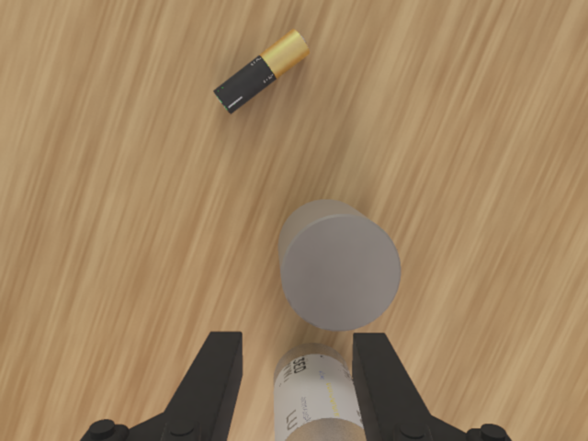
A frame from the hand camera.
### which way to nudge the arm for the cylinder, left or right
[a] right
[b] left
a

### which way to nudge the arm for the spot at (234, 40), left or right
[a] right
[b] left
b

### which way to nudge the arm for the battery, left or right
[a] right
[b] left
b

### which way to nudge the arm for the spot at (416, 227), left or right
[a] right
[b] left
a

